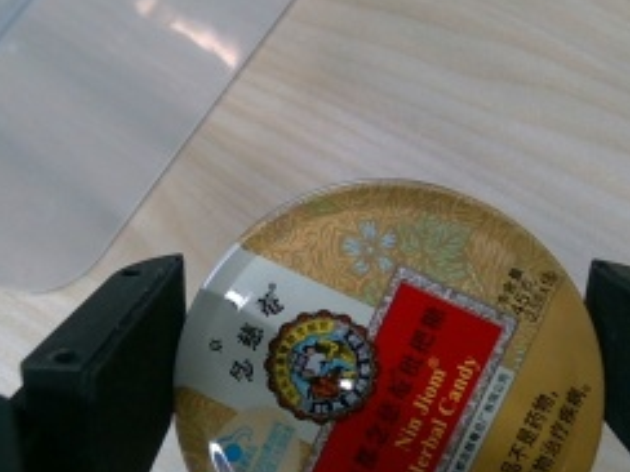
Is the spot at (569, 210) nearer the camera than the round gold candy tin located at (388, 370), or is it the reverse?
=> The round gold candy tin located at (388, 370).
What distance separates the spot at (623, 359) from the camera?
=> 3.2 inches.
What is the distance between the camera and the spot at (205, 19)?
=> 7.8 inches.
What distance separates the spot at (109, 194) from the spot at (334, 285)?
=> 5.3 inches.
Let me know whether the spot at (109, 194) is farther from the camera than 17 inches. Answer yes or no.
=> No.
